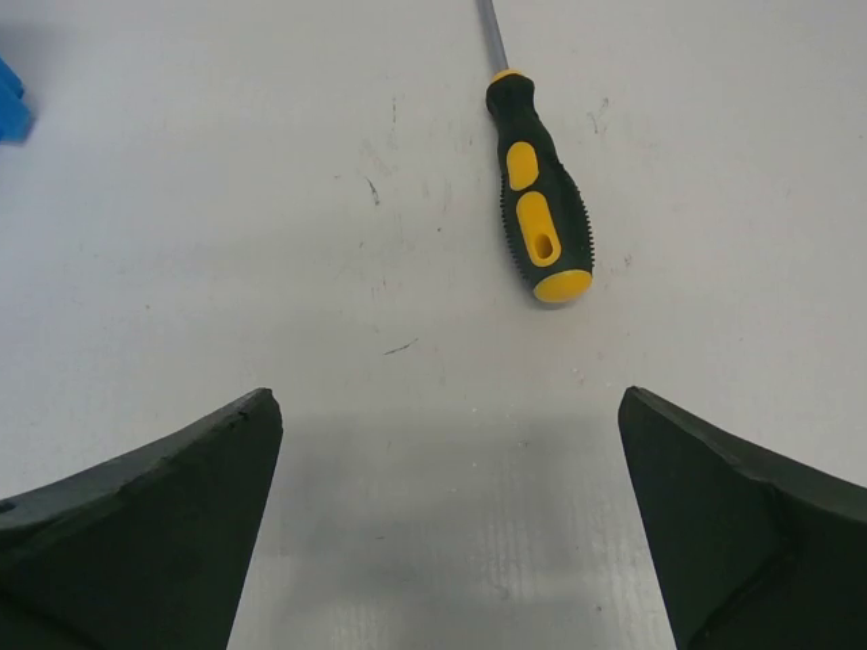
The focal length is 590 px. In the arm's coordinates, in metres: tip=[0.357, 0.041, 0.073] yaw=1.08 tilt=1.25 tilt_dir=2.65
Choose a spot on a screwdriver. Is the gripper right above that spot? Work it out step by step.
Screwdriver: at (542, 206)
Going straight down, the gripper lands at: (453, 443)
Offset right in the image ~ 0.031 m
Offset up in the image ~ 0.078 m
Image right, in the arm's axes = (cos(yaw), sin(yaw)) = (cos(1.08), sin(1.08)) = (0.471, 0.882)
Image up, in the arm's axes = (-sin(yaw), cos(yaw)) = (-0.882, 0.471)
Move = offset right * image right + offset up * image up = 0.031 * (0.471, 0.882) + 0.078 * (-0.882, 0.471) = (-0.054, 0.064) m
Goal = tip + move = (0.357, 0.041) + (-0.054, 0.064) = (0.303, 0.105) m
Distance to move = sqrt((-0.054)**2 + 0.064**2) = 0.084 m
Lined up (within 0.02 m)? 0.084 >= 0.02, so no
